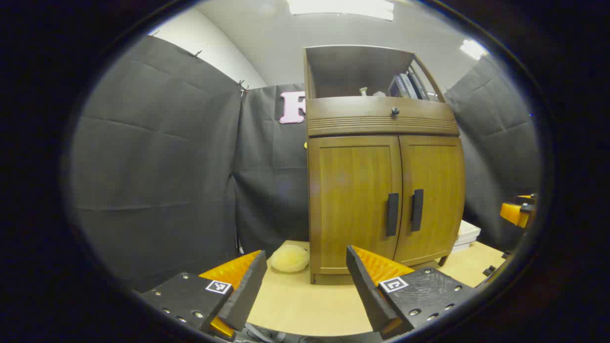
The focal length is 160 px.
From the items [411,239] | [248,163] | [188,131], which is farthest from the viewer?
[248,163]

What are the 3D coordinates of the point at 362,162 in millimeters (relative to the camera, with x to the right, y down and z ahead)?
(180, -33, 471)

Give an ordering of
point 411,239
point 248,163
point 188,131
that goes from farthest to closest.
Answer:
point 248,163 > point 188,131 > point 411,239

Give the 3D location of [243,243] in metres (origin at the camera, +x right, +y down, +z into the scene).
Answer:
(-0.502, 0.669, 1.099)

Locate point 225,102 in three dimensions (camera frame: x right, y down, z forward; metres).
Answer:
(-0.721, -0.713, 1.175)

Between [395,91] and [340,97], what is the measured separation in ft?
1.561

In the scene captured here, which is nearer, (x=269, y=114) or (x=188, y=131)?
(x=188, y=131)

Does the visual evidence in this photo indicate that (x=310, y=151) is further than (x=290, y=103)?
No

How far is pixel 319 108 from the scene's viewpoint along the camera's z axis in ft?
1.747

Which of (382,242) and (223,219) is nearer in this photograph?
(382,242)

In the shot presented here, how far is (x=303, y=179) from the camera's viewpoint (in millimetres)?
1091

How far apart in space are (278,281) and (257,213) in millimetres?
662

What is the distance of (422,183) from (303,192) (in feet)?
2.584

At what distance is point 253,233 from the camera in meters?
1.098

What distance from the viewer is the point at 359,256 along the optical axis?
124mm

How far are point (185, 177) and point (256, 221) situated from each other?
2.085ft

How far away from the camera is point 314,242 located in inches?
19.11

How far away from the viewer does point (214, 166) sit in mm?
1063

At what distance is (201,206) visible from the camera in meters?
0.913

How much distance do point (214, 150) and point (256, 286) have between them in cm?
121.5

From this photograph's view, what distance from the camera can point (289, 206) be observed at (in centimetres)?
108.3

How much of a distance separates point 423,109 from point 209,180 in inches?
52.00

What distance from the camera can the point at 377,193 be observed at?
1.470 ft
